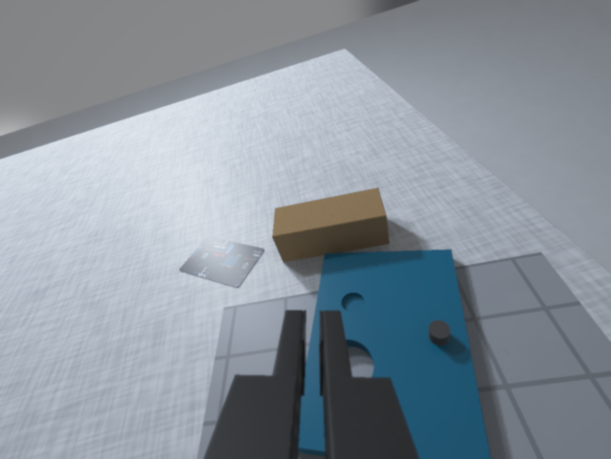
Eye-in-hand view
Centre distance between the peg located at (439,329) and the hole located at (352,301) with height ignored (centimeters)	6.9
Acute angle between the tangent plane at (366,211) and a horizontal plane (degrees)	0
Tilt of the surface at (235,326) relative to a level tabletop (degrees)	0
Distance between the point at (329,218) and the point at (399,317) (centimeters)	11.0
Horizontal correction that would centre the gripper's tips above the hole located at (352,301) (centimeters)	8.3
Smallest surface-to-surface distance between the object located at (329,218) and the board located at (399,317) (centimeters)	0.7
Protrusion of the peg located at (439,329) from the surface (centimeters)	1.0
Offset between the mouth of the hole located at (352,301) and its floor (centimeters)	0.4
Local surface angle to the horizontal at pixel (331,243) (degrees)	90
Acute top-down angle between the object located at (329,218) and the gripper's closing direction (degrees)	2
